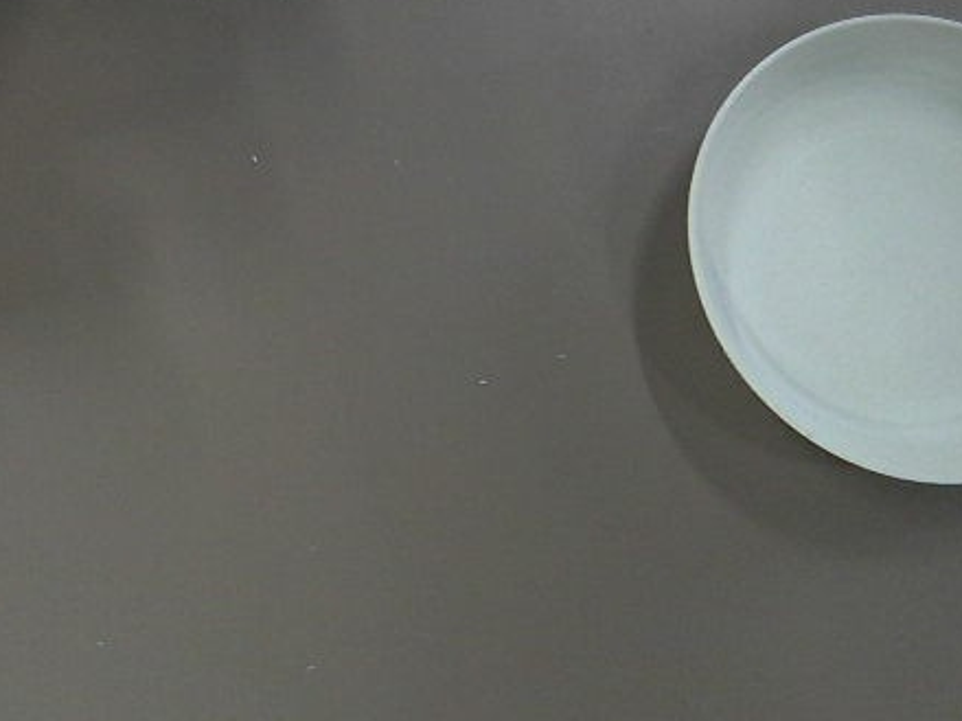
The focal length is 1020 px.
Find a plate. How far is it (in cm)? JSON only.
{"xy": [886, 193], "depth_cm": 44.5}
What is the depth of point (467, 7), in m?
0.448
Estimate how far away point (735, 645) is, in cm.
41.2
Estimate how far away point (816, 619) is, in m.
0.416
